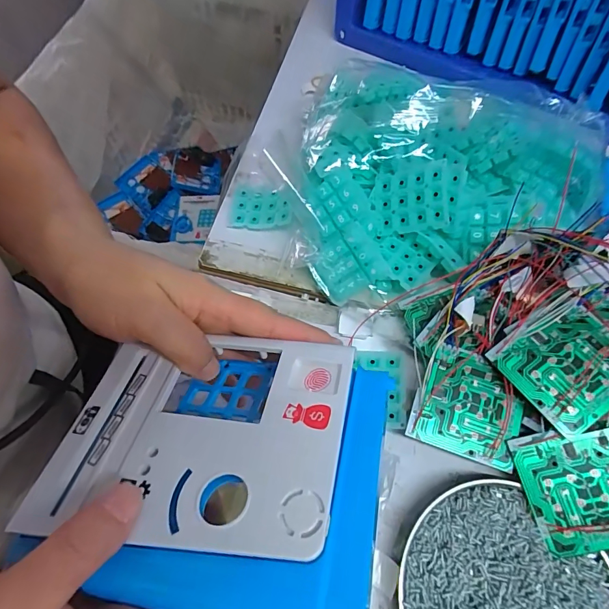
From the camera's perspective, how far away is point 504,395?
28.1 cm

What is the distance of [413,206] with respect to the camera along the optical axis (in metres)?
0.316

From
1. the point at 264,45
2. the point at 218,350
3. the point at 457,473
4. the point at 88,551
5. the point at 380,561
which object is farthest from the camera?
the point at 264,45

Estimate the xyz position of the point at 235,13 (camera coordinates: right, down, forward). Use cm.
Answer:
(-17.9, -74.9, 104.4)

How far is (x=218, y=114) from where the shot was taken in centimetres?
136.1

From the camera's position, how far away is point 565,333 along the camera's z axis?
10.85 inches

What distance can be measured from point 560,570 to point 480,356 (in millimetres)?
138

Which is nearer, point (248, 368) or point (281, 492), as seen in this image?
point (281, 492)

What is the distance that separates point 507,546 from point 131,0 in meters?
1.452

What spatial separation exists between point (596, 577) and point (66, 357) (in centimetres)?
44.7

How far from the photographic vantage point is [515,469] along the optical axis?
0.874 feet

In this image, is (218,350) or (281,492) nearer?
(281,492)

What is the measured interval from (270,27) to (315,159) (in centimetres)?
93.9

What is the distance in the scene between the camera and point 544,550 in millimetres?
248

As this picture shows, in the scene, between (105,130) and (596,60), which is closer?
(596,60)

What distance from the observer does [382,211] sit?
0.332 metres

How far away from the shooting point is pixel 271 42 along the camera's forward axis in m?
1.069

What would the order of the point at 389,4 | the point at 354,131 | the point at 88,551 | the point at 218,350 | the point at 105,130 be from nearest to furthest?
the point at 88,551, the point at 218,350, the point at 354,131, the point at 389,4, the point at 105,130

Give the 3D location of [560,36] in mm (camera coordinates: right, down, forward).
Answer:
(256, -268, 401)

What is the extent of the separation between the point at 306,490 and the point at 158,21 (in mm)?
1379

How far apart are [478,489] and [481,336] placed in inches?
4.18

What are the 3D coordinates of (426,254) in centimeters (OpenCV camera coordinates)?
(10.0, -4.1, 32.6)

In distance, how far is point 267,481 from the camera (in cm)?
17.2
